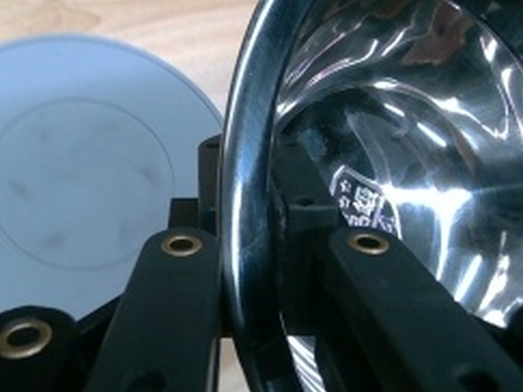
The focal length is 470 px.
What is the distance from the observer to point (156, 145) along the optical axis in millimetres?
228

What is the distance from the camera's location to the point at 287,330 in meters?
0.087

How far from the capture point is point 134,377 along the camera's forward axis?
0.171ft

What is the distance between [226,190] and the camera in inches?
3.28

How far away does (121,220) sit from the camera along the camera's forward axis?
0.210m

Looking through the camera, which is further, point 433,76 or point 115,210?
point 115,210

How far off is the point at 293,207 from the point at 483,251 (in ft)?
0.379

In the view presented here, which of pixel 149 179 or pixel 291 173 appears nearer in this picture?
pixel 291 173

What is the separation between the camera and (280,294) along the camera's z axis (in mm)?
85

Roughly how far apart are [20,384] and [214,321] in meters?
0.025

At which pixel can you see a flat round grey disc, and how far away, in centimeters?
(35,173), 20.2 centimeters

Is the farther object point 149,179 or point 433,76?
point 149,179

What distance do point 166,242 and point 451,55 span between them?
12.7 centimetres

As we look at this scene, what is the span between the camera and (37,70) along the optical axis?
0.711 feet

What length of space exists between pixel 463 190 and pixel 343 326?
115mm

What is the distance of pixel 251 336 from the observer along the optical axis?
81 millimetres

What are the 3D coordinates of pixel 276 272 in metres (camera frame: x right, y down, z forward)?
(0.002, 0.014, 0.085)

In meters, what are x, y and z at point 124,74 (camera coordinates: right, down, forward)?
(-0.071, -0.062, 0.234)
